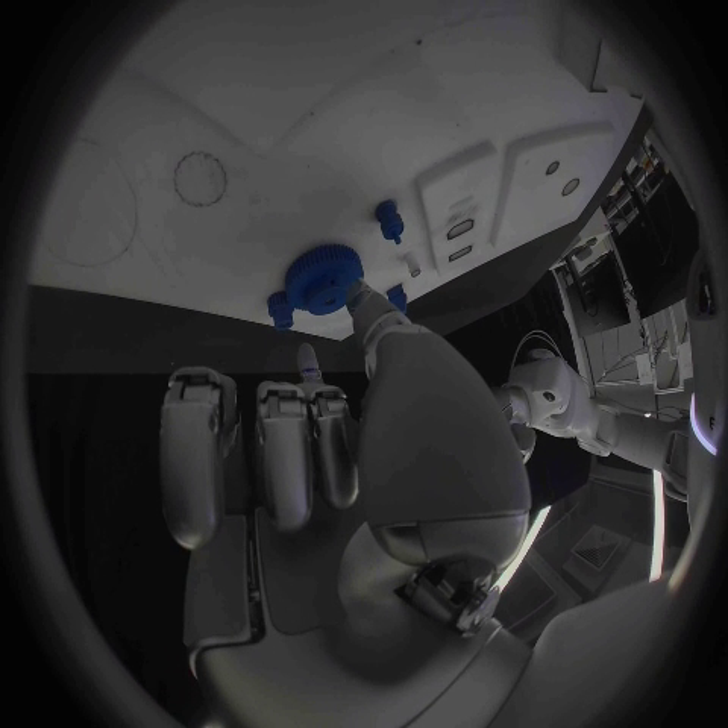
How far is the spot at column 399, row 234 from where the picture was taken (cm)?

11.3cm

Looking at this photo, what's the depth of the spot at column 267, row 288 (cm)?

14.2cm

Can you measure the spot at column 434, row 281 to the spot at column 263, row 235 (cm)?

20.2cm

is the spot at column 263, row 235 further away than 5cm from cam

yes

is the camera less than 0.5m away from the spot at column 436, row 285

yes

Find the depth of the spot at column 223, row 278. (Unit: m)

0.112m

